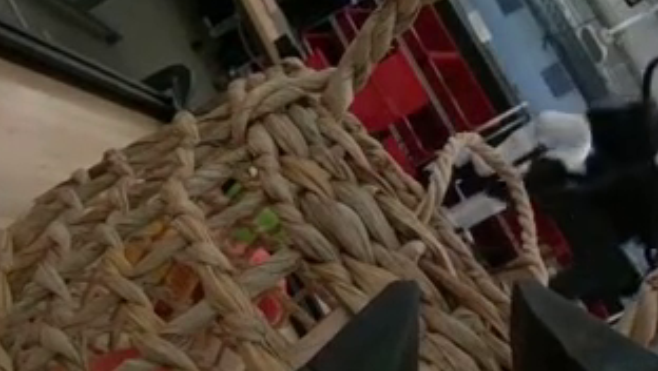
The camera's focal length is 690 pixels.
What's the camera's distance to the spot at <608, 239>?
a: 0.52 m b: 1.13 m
a
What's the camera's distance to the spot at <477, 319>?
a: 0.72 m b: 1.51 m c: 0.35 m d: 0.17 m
d
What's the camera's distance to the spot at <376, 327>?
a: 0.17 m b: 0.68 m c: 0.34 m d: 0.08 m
d
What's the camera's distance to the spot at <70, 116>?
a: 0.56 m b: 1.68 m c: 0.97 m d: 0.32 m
a
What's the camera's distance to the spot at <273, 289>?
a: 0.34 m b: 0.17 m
b
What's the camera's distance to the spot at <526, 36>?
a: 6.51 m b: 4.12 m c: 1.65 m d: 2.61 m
b
